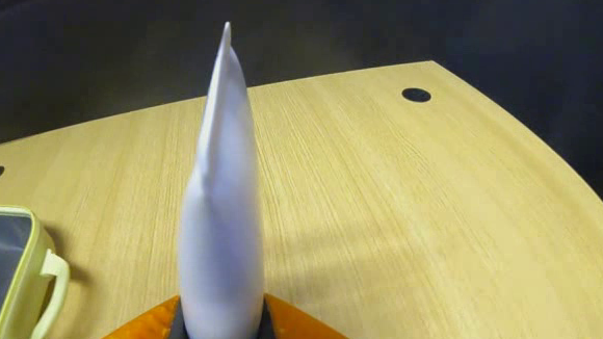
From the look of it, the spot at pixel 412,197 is 40.2 cm from the camera.
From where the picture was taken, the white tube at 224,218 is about 9.4 cm away.
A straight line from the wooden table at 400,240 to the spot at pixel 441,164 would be 15.9 cm long.
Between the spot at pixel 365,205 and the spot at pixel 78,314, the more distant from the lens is the spot at pixel 365,205.
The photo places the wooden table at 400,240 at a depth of 35.1 cm.
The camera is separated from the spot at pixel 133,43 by 46.2 cm.
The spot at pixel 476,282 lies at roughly 29.8 cm from the camera.
